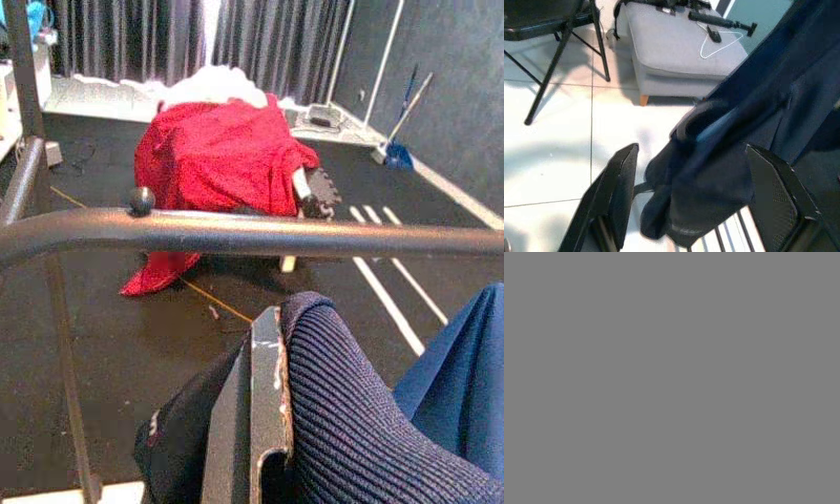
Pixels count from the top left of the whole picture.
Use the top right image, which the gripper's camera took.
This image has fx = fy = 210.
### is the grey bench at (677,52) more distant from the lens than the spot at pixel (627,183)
Yes.

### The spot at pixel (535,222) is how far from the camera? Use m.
0.638 meters.

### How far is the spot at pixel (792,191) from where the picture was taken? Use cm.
7.3 centimeters.

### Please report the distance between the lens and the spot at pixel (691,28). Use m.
0.886 meters.

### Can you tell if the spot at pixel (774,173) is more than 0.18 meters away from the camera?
No.

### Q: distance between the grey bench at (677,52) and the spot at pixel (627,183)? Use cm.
74.7 centimeters.

